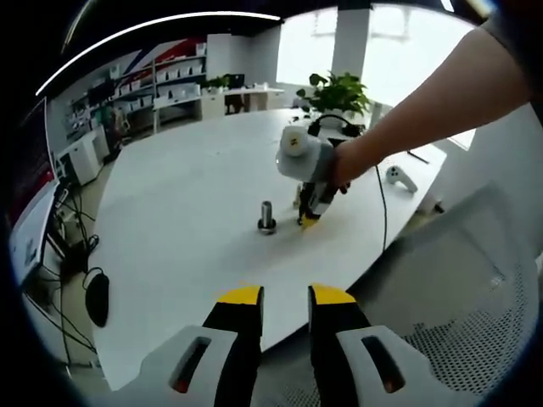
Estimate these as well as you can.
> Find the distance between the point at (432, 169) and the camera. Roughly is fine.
Roughly 0.74 meters
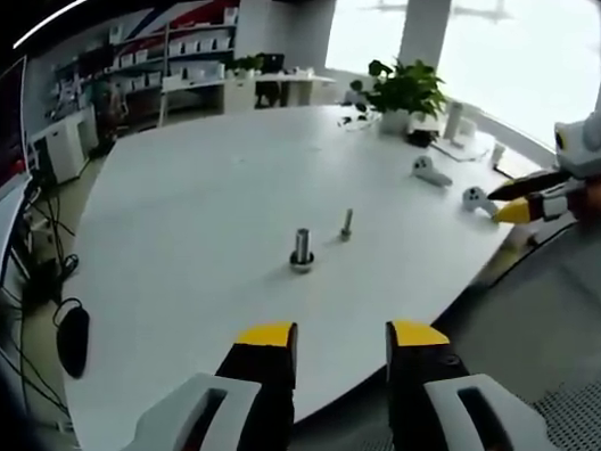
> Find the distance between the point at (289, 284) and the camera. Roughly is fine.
Roughly 0.34 meters
